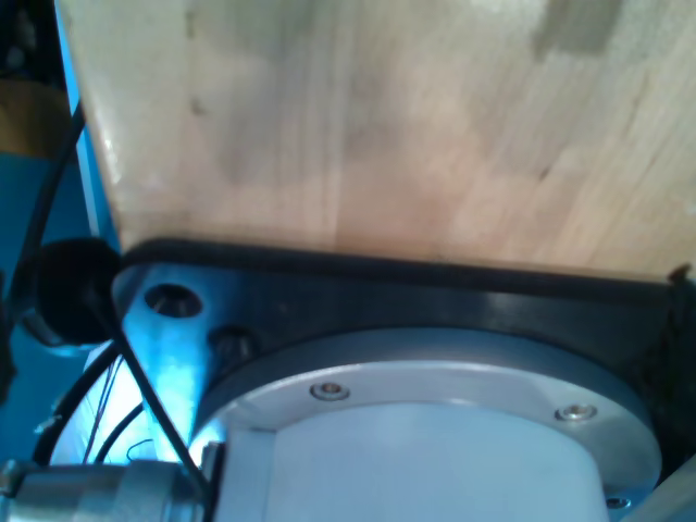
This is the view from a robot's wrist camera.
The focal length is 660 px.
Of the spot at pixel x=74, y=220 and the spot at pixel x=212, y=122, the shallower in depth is the spot at pixel x=212, y=122.
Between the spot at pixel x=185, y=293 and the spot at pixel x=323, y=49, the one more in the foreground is the spot at pixel x=323, y=49.
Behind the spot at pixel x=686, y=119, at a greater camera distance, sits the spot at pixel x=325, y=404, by 1.7 inches.
